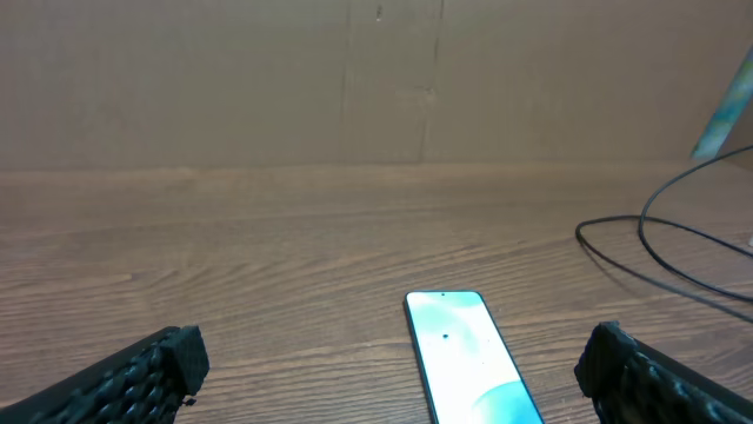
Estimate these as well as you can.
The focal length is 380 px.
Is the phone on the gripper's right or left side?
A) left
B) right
B
